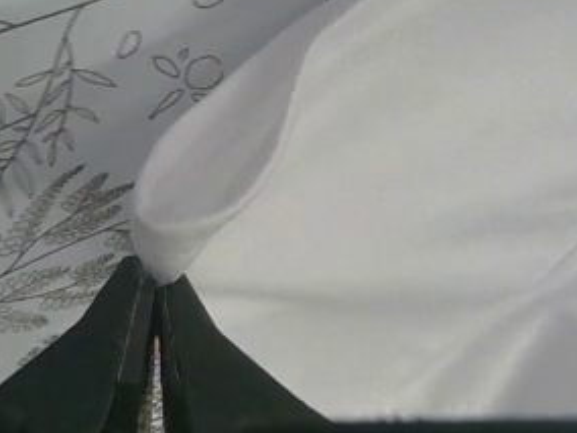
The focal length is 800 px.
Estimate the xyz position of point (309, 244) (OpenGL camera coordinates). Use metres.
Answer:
(0.004, -0.006, -0.181)

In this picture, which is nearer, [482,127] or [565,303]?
[482,127]

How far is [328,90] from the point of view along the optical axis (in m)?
0.17

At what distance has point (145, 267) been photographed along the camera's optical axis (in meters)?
0.14

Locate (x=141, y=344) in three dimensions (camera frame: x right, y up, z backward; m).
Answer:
(-0.019, -0.016, -0.100)

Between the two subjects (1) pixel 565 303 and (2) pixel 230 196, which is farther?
(1) pixel 565 303

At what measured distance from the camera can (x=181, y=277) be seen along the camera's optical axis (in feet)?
0.43

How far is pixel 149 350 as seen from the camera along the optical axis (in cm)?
10.3

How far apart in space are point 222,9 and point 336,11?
0.02 metres

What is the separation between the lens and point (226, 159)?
156mm

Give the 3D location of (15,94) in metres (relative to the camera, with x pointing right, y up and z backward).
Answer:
(-0.055, 0.025, -0.155)

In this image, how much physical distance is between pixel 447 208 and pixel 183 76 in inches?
2.79

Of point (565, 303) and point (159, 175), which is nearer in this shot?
point (159, 175)

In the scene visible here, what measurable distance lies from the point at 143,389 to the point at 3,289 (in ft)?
0.35

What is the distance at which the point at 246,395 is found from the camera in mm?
85

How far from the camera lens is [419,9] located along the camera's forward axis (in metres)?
0.17

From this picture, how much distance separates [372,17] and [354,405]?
0.355 feet

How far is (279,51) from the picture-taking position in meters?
0.15

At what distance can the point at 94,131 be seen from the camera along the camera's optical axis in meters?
0.17

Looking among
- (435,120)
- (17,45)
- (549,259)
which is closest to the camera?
(17,45)

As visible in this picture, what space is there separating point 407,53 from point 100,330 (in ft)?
0.32

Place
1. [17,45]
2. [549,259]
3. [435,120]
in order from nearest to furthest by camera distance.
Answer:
1. [17,45]
2. [435,120]
3. [549,259]

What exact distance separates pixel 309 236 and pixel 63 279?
5.8 cm
